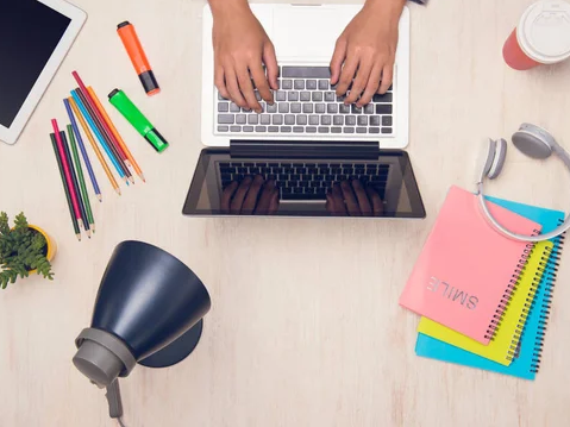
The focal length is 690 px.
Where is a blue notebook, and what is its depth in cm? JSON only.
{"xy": [534, 314], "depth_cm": 107.8}
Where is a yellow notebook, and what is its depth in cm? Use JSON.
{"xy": [508, 319], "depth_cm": 107.7}
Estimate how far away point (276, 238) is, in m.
1.102
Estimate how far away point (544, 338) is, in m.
1.077
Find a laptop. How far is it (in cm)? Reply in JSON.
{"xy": [307, 131], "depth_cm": 108.5}
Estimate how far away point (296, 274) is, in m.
1.098
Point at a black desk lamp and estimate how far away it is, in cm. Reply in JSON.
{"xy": [139, 316], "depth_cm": 84.1}
